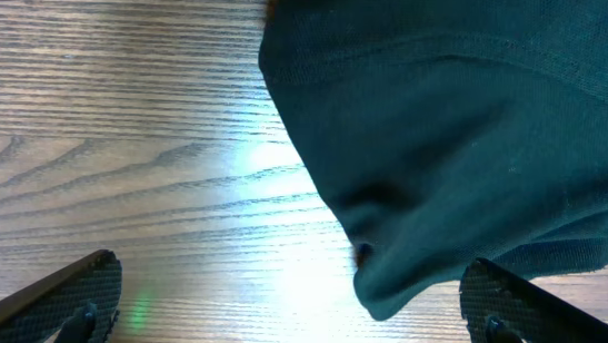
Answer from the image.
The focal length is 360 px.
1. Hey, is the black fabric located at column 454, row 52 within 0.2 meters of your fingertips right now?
yes
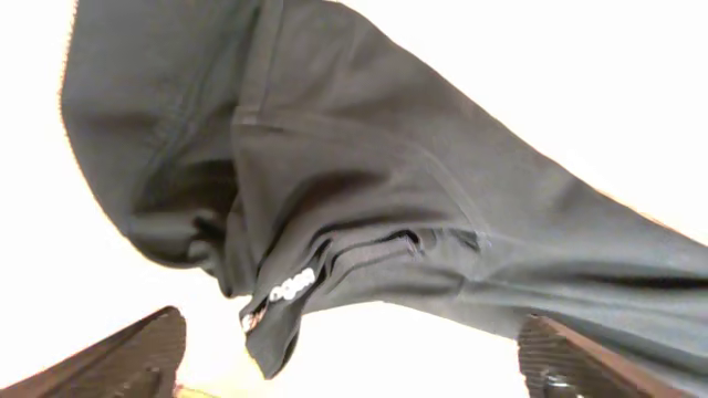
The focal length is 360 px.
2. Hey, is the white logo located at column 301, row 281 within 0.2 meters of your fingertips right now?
yes
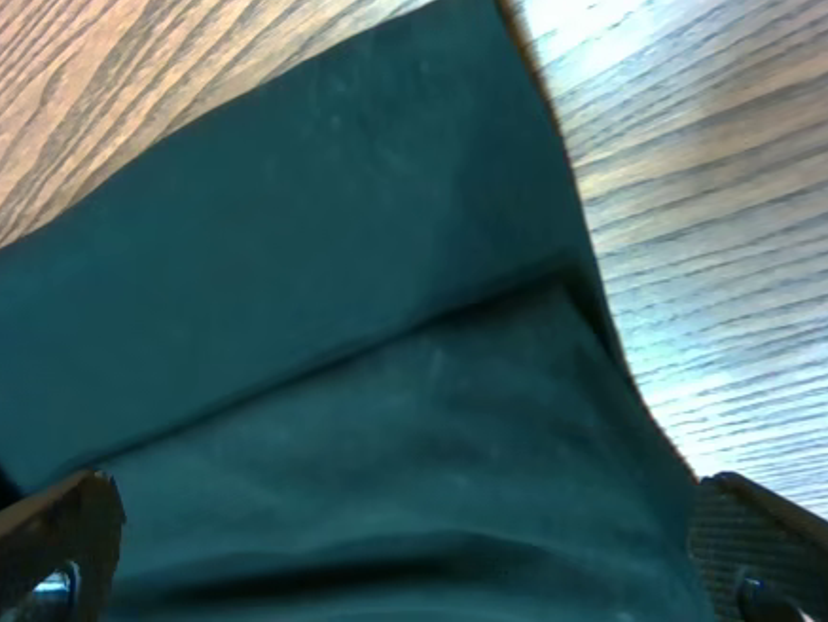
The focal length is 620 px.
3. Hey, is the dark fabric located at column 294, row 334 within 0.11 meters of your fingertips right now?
no
